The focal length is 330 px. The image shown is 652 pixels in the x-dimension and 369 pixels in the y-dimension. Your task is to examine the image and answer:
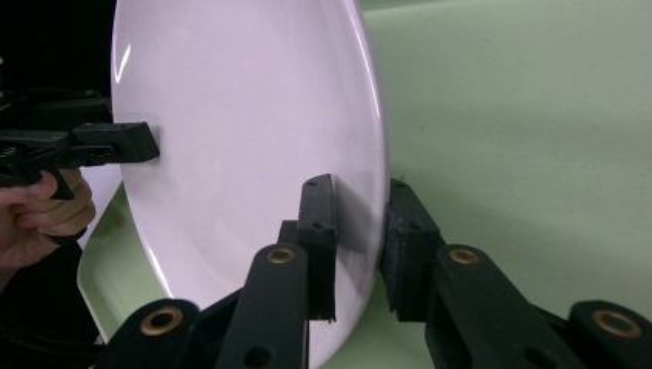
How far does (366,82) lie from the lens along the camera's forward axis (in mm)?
74

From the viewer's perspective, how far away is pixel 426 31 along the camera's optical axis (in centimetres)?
16.9

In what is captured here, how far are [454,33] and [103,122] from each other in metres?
0.221

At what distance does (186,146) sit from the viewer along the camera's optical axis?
0.191m

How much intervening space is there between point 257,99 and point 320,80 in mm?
50

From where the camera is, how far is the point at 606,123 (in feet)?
0.348

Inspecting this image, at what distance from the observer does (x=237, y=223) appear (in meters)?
0.168

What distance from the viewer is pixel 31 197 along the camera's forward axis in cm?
19.9

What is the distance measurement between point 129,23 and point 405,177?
0.170 meters

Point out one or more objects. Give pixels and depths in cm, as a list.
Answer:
- plate (246, 116): 15.2 cm

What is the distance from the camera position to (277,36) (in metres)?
0.116

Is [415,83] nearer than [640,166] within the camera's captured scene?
No

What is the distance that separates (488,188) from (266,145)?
8.8cm

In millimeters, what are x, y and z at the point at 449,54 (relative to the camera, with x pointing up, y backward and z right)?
(61, -154, 58)

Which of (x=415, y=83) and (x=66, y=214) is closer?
(x=415, y=83)

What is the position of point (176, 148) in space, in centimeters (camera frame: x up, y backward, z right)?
(2.2, -19.7, -8.8)

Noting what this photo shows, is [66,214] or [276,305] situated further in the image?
[66,214]

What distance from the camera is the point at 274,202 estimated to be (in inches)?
5.62
